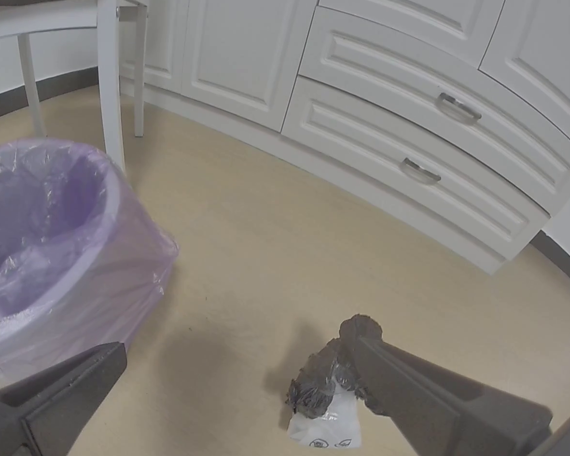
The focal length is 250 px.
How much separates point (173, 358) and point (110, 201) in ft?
0.818

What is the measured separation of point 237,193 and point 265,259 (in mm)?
206

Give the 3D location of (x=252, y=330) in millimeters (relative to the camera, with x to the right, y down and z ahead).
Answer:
(-46, 159, 370)

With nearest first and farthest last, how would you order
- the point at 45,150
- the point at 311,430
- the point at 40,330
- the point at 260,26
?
the point at 40,330 < the point at 45,150 < the point at 311,430 < the point at 260,26

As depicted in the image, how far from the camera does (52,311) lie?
93 millimetres

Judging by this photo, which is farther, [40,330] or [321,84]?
[321,84]

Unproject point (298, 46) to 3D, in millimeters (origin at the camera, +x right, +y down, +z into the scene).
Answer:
(53, -462, 559)

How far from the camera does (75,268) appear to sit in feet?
0.367

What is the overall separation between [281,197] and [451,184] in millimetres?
454

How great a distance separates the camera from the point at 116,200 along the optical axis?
0.517ft

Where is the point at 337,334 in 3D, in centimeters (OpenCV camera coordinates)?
(9.3, 18.0, 41.3)

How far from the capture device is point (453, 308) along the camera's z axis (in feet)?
1.791

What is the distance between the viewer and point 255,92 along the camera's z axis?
0.678m

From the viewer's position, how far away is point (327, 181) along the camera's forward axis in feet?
2.529

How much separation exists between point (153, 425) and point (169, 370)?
7.5 centimetres

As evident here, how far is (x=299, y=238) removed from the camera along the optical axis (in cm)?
55.3

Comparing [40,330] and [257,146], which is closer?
[40,330]

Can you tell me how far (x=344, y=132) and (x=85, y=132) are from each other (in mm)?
791

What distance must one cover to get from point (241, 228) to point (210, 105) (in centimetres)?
50.8

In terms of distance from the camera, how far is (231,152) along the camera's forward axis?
734mm

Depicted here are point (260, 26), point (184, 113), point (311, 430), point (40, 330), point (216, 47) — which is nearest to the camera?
point (40, 330)

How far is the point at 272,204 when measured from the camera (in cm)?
60.9

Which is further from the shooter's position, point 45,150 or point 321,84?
point 321,84
